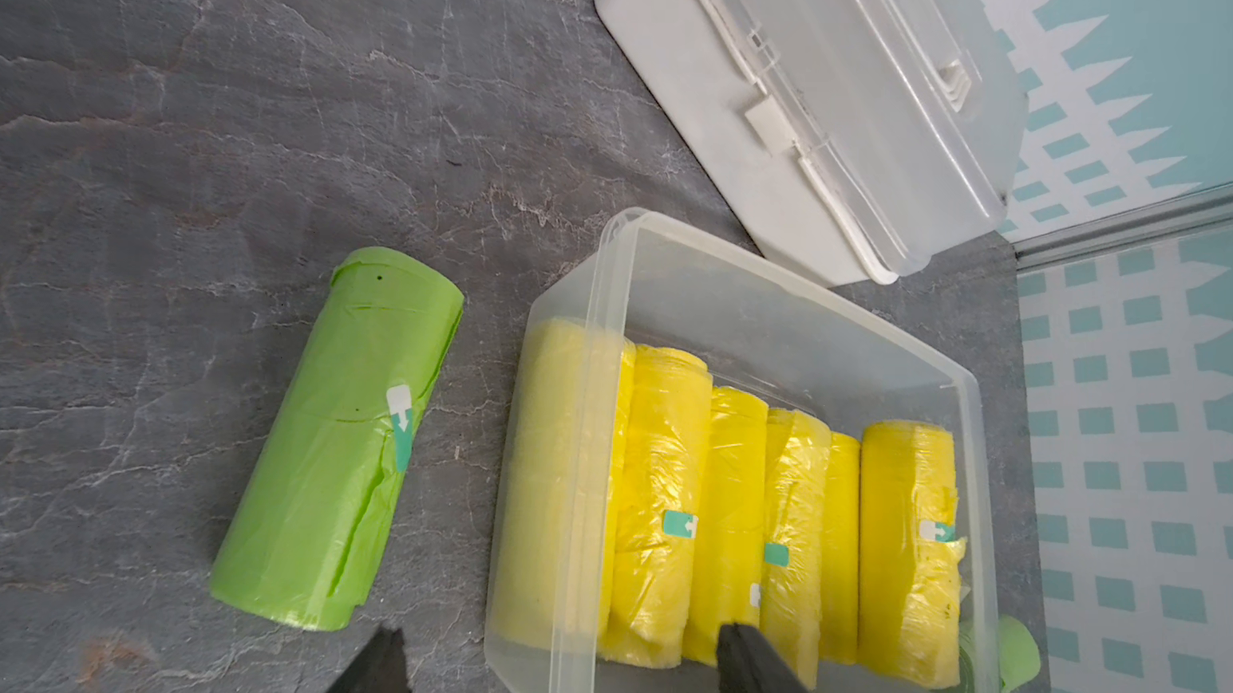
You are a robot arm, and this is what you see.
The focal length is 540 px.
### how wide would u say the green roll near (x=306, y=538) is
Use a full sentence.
The breadth of the green roll near (x=306, y=538) is about 0.047 m.

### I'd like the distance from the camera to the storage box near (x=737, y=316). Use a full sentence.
The camera is separated from the storage box near (x=737, y=316) by 0.289 m.

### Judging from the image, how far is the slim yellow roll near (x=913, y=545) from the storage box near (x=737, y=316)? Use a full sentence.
A straight line from the slim yellow roll near (x=913, y=545) to the storage box near (x=737, y=316) would be 0.163 m long.

